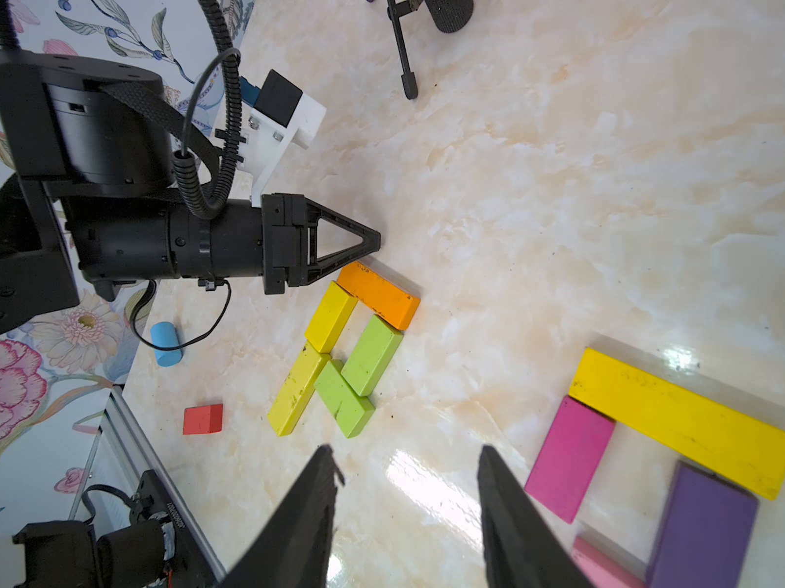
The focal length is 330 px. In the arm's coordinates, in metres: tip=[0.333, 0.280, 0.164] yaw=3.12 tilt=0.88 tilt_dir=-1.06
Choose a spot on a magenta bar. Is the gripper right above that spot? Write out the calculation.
Magenta bar: at (569, 458)
Spot straight below the gripper: (533, 420)
Offset right in the image: about 0.022 m
Offset up in the image: about -0.018 m
Image right, in the arm's axes = (cos(yaw), sin(yaw)) = (cos(3.12), sin(3.12)) = (-1.000, 0.022)
Image up, in the arm's axes = (-sin(yaw), cos(yaw)) = (-0.022, -1.000)
Move = offset right * image right + offset up * image up = 0.022 * (-1.000, 0.022) + (-0.018) * (-0.022, -1.000) = (-0.022, 0.018) m
Goal = tip + move = (0.333, 0.280) + (-0.022, 0.018) = (0.311, 0.298) m
Length of the move = sqrt((-0.022)^2 + 0.018^2) = 0.028 m
Lined up (within 0.02 m)? 0.028 >= 0.02, so no
